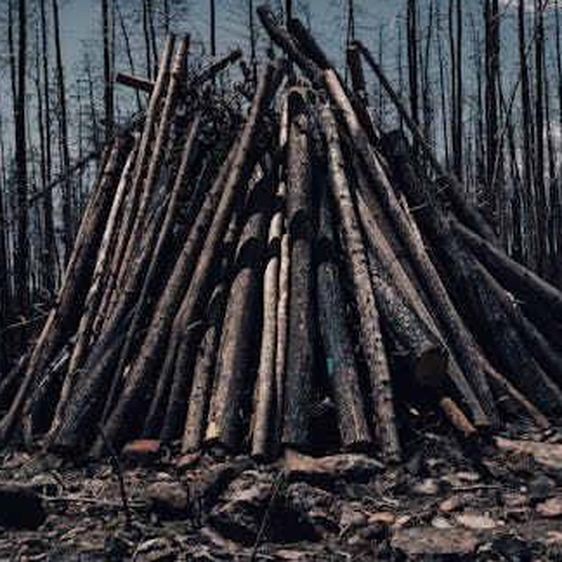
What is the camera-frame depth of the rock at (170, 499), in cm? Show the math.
Edge pixels: (143, 496), (191, 496)
Real size parallel to the image plane ≈ 24.1 cm
Size in the image = 191 - 143 = 48 px
Focal length ≈ 670 px
Depth = focal length * real size / size in the image = 670 * 24.1 / 48 = 336.4 cm
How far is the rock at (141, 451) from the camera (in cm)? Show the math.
Edge pixels: (122, 453), (161, 453)
Real size parallel to the image plane ≈ 24.0 cm
Size in the image = 161 - 122 = 39 px
Depth = focal length * real size / size in the image = 670 * 24.0 / 39 = 412.3 cm
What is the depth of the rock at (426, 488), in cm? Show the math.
Edge pixels: (410, 488), (439, 488)
Real size parallel to the image plane ≈ 15.3 cm
Size in the image = 439 - 410 = 29 px
Depth = focal length * real size / size in the image = 670 * 15.3 / 29 = 353.5 cm
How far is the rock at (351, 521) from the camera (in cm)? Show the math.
Edge pixels: (338, 522), (367, 522)
Real size parallel to the image plane ≈ 14.3 cm
Size in the image = 367 - 338 = 29 px
Depth = focal length * real size / size in the image = 670 * 14.3 / 29 = 330.4 cm
